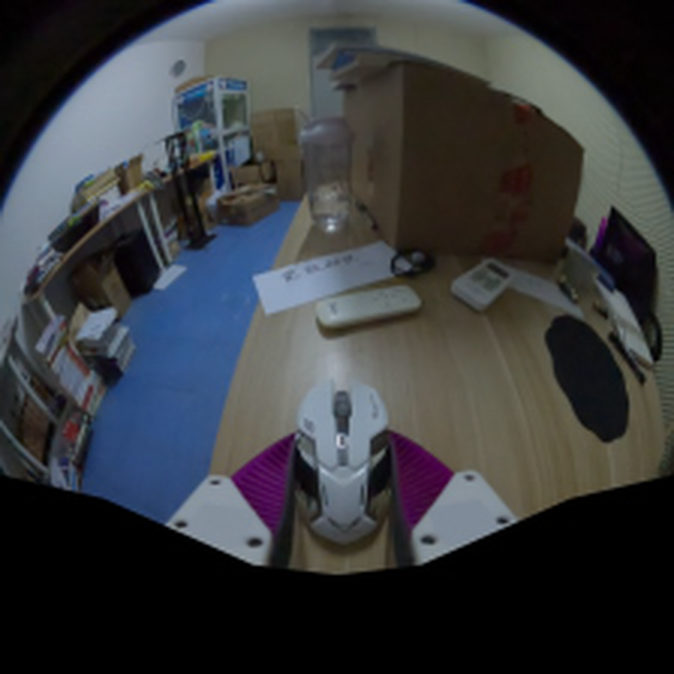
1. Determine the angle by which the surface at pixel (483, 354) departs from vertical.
90°
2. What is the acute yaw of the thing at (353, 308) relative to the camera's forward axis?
77°
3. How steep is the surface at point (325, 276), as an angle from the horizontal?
0°
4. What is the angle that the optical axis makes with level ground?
47°
